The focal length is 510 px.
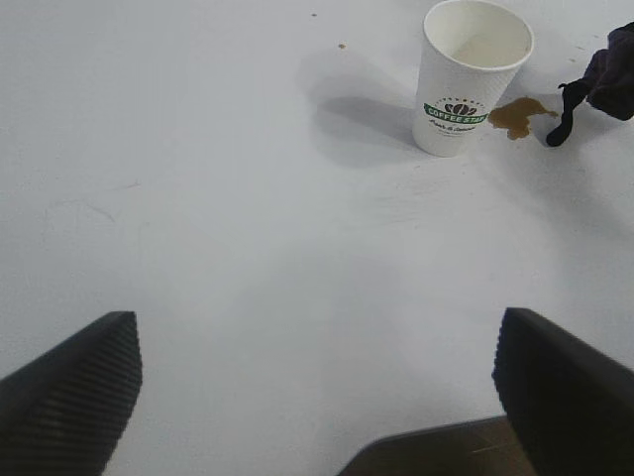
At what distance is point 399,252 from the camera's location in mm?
417

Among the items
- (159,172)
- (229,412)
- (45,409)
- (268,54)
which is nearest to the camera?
(45,409)

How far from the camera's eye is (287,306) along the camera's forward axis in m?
0.39

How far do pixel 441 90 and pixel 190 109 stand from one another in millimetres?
237

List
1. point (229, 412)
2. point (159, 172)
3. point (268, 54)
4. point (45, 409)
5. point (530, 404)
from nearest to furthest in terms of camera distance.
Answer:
point (45, 409)
point (530, 404)
point (229, 412)
point (159, 172)
point (268, 54)

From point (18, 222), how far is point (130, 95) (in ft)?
0.52

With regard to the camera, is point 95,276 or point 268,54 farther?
point 268,54

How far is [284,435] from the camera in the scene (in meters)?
0.34

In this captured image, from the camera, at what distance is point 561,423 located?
0.10 meters

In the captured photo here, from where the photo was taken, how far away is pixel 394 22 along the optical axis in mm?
583

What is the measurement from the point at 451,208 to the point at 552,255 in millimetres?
90

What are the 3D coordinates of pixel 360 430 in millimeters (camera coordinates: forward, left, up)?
(340, -24, -136)

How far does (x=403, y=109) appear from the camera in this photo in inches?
19.99

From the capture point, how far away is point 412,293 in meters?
0.40

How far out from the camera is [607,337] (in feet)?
1.27

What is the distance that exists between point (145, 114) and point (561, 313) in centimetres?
40.0

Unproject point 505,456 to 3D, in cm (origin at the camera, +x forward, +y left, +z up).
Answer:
(33.5, -11.8, -15.1)

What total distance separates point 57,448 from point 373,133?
0.43 metres

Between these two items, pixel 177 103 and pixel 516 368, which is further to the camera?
pixel 177 103

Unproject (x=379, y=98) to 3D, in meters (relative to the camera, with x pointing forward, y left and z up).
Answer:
(0.515, -0.057, 0.127)

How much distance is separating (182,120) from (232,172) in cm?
7.8

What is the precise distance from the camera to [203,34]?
55.0 centimetres
